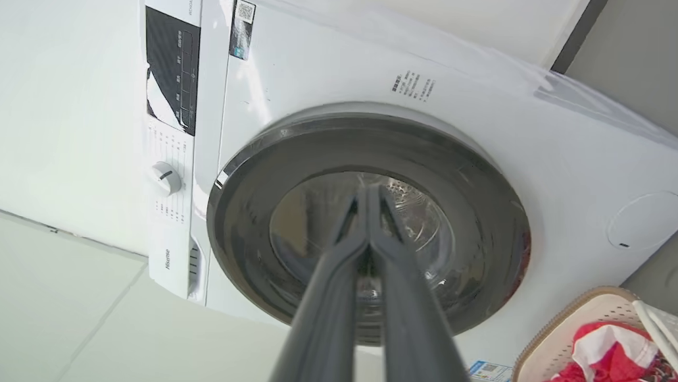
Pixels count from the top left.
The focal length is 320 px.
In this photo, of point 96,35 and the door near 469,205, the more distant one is point 96,35.
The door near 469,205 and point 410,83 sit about 174 mm from each other.
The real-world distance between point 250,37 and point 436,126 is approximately 253 mm.
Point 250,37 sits 385 mm from the camera.
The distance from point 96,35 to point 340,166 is 1130 mm.
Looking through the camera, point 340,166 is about 425 mm away.
